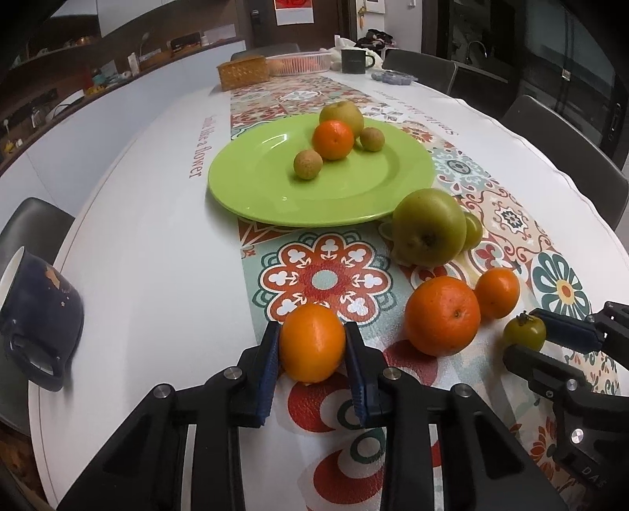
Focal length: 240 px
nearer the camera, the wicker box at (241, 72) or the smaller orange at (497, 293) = smaller orange
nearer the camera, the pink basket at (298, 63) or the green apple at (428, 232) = green apple
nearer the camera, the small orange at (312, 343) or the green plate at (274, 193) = small orange
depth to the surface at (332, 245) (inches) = 6.6
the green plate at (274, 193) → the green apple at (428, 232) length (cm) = 12.9
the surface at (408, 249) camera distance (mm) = 134
